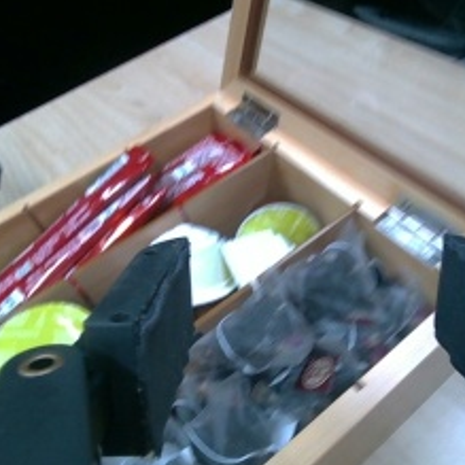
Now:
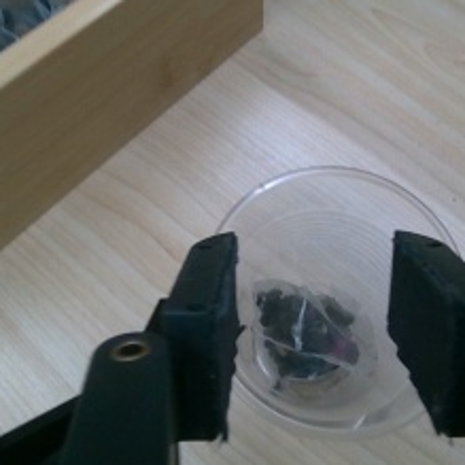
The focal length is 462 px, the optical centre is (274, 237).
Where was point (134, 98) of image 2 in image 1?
[355, 457]
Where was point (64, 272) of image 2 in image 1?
out of view
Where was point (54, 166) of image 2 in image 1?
out of view
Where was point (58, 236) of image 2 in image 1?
out of view
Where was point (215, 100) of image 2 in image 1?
[426, 442]
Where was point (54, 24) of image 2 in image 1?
[313, 434]
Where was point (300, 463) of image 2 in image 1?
out of view
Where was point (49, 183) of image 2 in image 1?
out of view
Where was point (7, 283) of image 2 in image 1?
out of view
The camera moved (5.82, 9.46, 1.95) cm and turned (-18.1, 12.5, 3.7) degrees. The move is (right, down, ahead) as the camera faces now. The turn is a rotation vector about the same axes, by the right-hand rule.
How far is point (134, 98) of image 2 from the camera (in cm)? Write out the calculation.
Match in image 1: (355, 457)
Lens distortion: small
Without the rotation = (355, 457) rotated by (18.1, -12.5, -3.7) degrees = (258, 293)
Shift in y = 293 - 98 = 195 px
Pixels from centre = 293 - 237 = 56 px
Depth = (focal length * move down - pixels from centre * move ahead) / shift = (462 * 9.46 - 56 * 1.95) / 195 = (4370.52 - 109.2) / 195 = 4261.32 / 195 = 21.9 cm
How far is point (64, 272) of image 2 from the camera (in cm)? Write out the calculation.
Match in image 1: out of view, so can't triangulate
Depth by eye ≈ 21.2 cm
